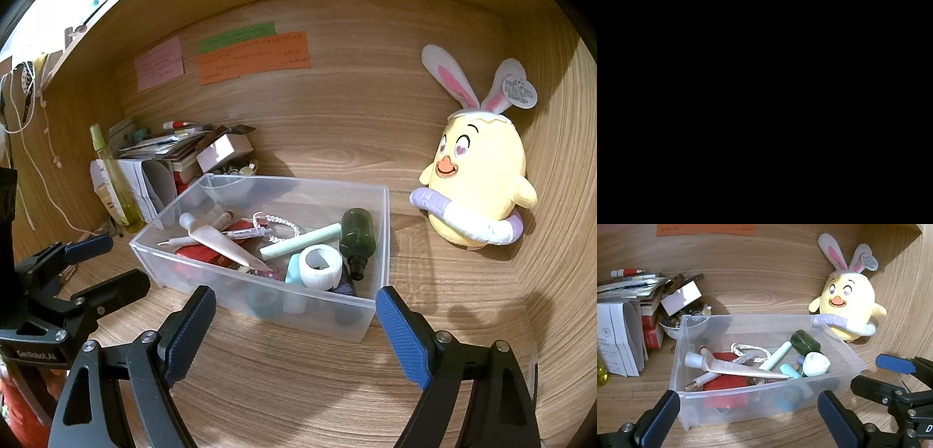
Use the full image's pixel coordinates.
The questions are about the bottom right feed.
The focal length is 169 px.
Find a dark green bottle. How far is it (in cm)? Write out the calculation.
Pixel: (804, 342)
Edges: (798, 353), (813, 337)
Size in pixels = √((813 - 798)² + (353 - 337)²) = 22 px
Real size ≈ 4.1 cm
Distance = focal length × real size / size in pixels = 169 × 4.1 / 22 = 31.5 cm
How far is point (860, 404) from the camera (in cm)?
23.7
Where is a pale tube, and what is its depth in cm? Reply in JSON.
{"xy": [738, 368], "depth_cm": 22.2}
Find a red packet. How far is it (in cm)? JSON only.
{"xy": [726, 382], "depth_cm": 21.1}
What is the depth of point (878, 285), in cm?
33.5
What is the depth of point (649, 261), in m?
0.280
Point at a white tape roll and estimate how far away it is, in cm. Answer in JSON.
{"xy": [817, 363], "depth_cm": 23.9}
